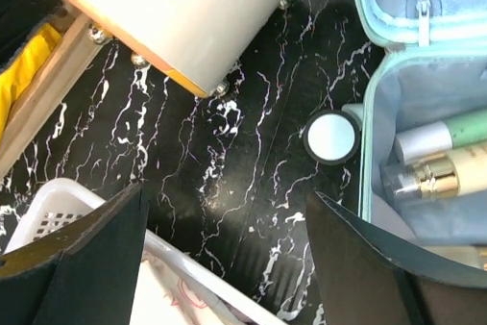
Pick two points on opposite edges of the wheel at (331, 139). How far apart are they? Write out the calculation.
Physical size ≈ 5.4 cm
Endpoints: (331, 110), (331, 164)
Apparent size = 164 - 110 = 54 px
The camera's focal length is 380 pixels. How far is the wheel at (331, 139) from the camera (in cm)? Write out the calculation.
Depth = focal length * physical size / apparent size = 380 * 5.4 / 54 = 38.0 cm
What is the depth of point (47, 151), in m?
0.534
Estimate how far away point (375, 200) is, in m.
0.304
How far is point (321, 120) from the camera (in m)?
0.372
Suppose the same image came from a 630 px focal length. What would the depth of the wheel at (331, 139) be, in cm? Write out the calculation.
Depth = focal length * physical size / apparent size = 630 * 5.4 / 54 = 63.0 cm
